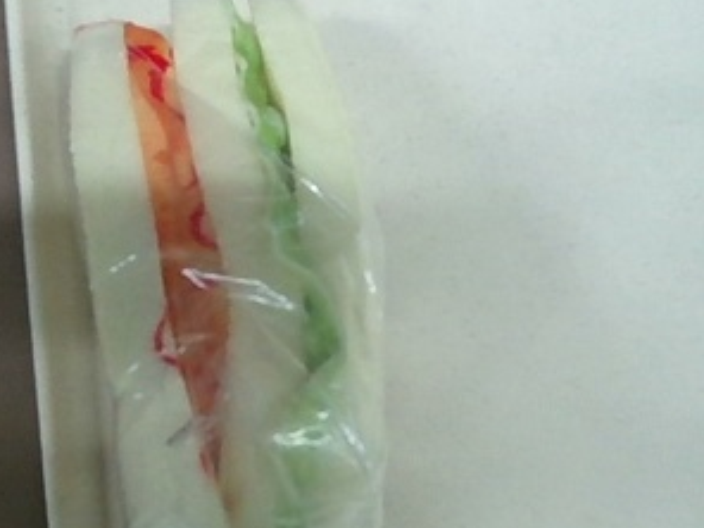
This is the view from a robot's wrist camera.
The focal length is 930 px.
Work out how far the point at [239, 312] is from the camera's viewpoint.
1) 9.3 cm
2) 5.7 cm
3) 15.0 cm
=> 3) 15.0 cm
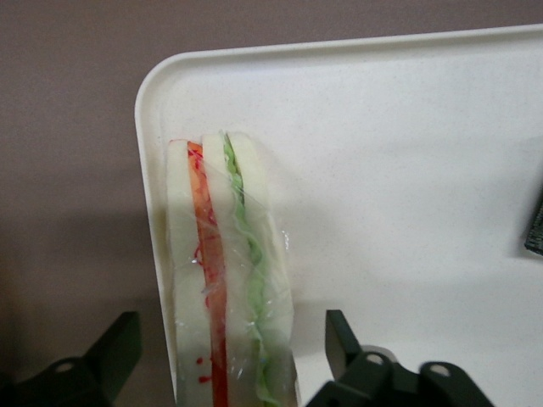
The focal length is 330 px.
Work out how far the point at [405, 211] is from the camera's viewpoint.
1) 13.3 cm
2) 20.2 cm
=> 2) 20.2 cm
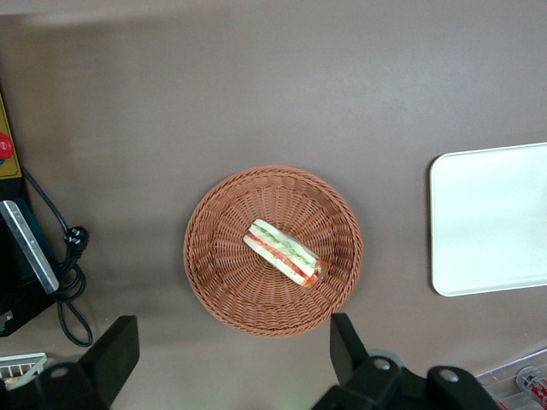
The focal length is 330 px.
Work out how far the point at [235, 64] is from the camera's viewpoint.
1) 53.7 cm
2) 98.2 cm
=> 1) 53.7 cm
